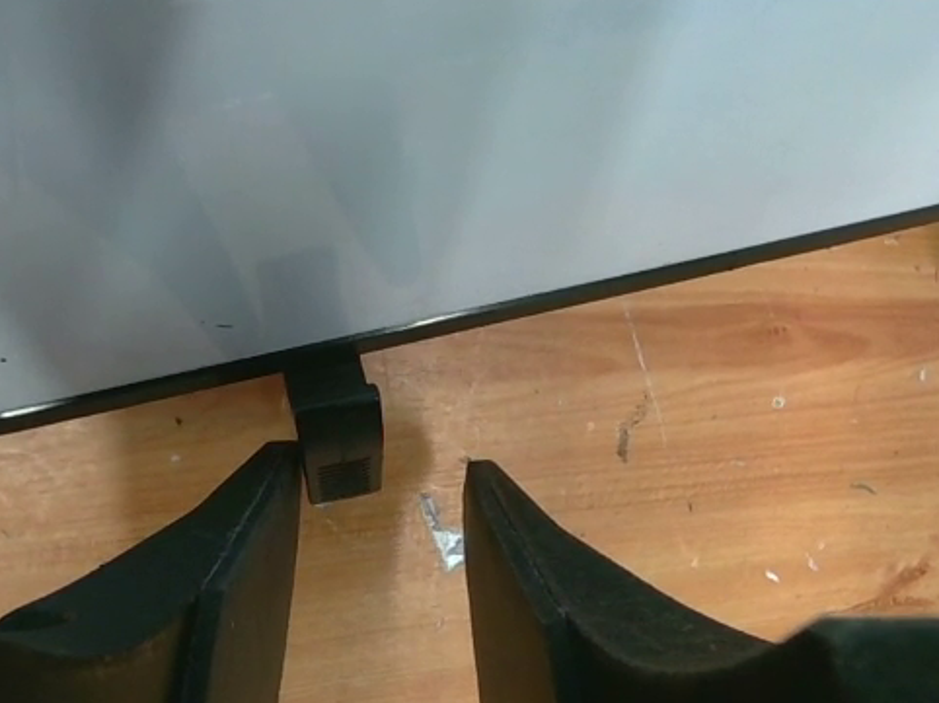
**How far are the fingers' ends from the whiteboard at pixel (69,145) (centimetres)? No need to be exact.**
9 cm

